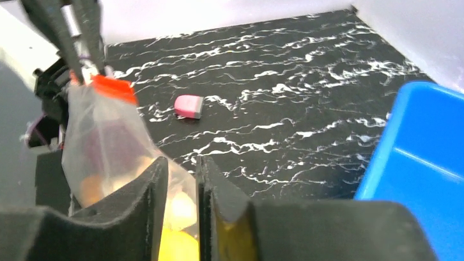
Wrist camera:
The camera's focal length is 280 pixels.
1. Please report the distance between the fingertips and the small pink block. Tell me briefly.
387 mm away.
